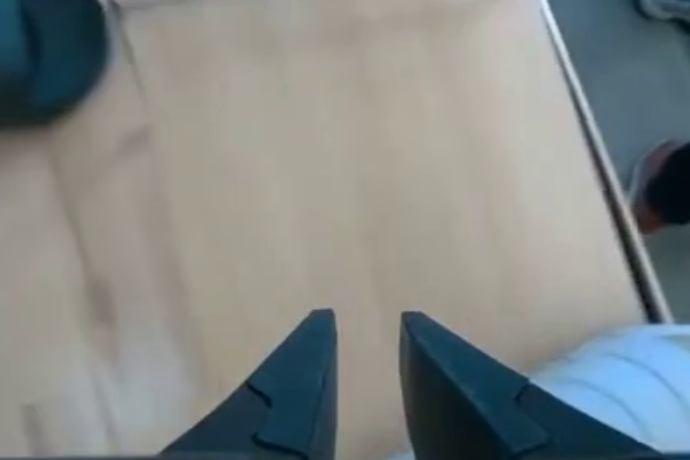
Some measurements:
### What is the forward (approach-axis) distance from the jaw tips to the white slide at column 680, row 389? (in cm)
7.3

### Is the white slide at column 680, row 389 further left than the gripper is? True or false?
False.

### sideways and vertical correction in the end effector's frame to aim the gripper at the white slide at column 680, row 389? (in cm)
11.4 right; 6.4 down

